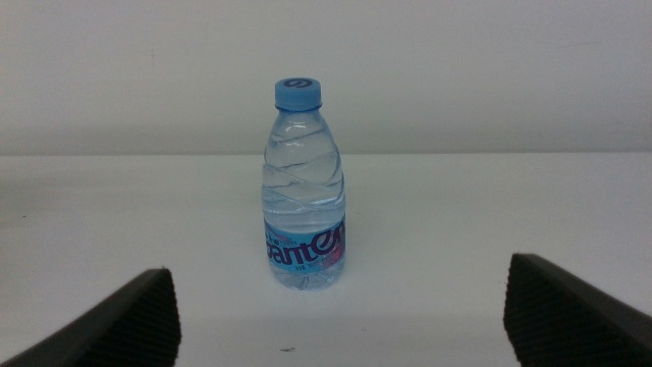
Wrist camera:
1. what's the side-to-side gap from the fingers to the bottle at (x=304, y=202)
0.8 in left
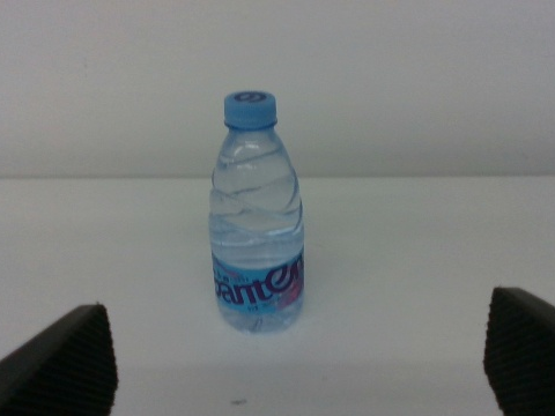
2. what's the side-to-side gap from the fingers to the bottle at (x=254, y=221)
0.9 in left
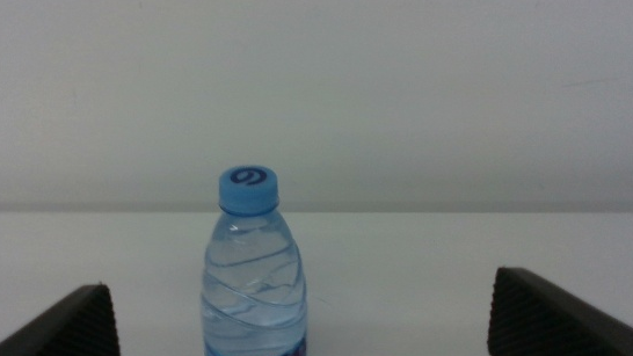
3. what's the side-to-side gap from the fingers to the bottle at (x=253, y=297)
0.9 in left
